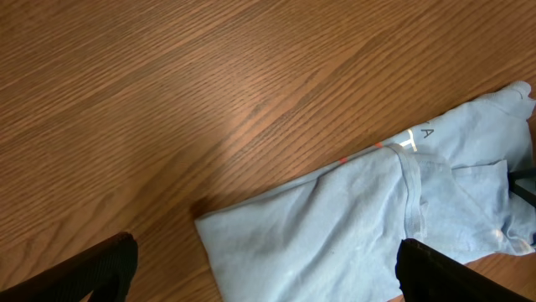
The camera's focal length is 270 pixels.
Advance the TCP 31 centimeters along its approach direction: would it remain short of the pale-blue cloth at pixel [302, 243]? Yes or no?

no

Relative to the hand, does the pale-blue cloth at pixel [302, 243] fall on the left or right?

Right, as far as I can tell.

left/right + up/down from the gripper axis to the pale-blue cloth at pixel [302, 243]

Move the gripper 3.8 centimeters right and 15.3 centimeters down.

